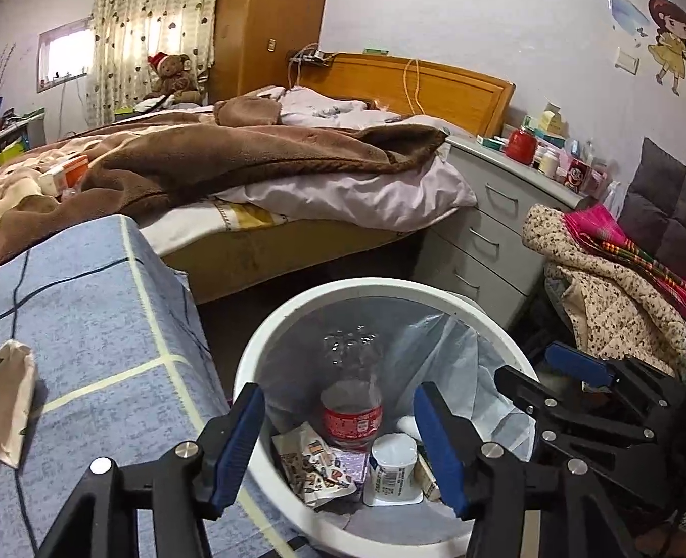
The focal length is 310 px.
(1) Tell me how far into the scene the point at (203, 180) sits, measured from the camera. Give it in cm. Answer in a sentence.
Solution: In camera coordinates, the point at (203, 180) has a depth of 58.6 centimeters.
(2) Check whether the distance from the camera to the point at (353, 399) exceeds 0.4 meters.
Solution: no
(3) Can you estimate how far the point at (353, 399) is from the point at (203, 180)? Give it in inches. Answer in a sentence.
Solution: The actual distance between the point at (203, 180) and the point at (353, 399) is close to 21.3 inches.
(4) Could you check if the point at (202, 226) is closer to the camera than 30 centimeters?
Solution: no
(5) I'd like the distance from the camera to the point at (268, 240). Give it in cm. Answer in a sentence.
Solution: Seen from the camera, the point at (268, 240) lies at a depth of 63.8 centimeters.
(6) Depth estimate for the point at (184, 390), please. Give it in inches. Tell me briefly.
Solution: The depth of the point at (184, 390) is 7.0 inches.
